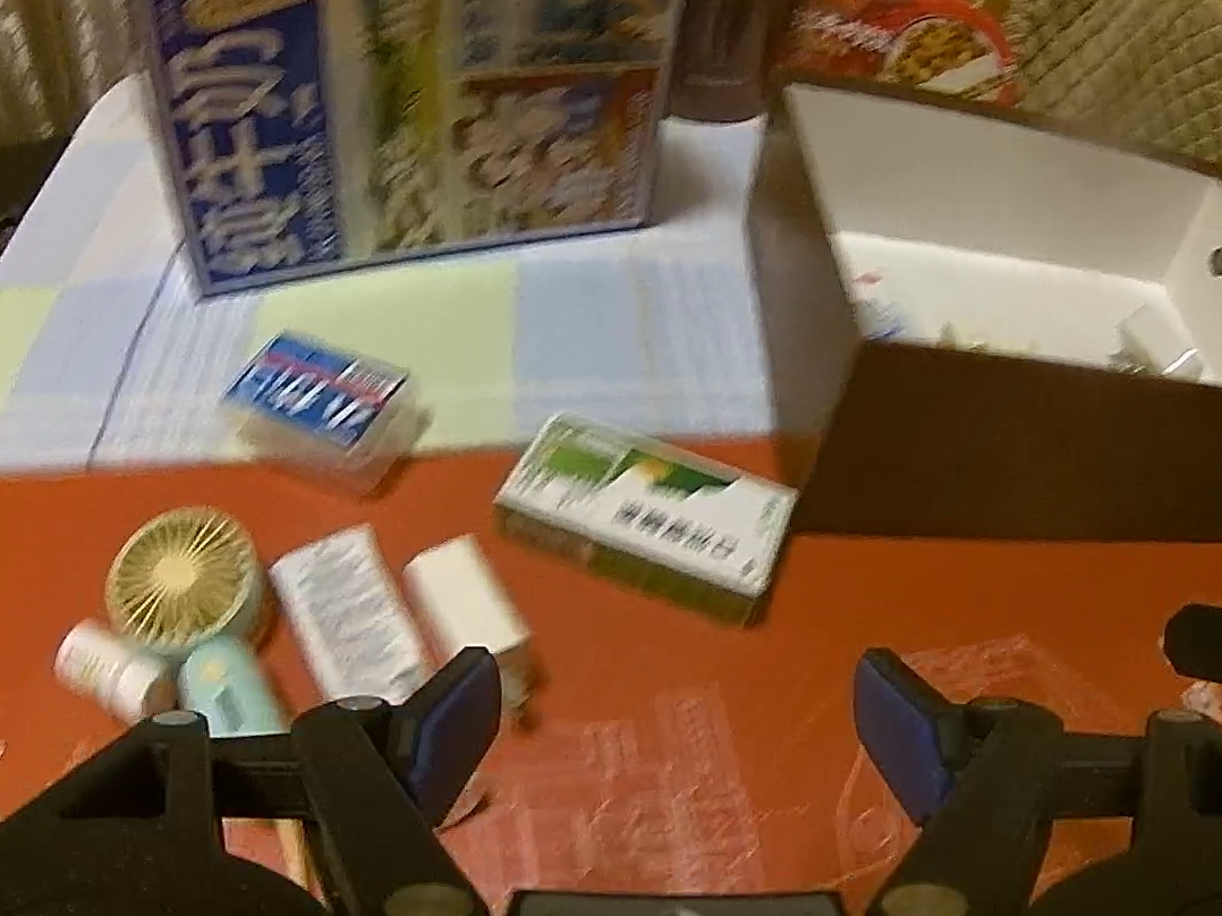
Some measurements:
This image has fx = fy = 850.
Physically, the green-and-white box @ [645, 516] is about 0.115 metres in length.
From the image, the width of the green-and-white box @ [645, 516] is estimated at 0.062 metres.
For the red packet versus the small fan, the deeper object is the red packet.
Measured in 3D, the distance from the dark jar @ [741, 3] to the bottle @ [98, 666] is 0.575 metres.
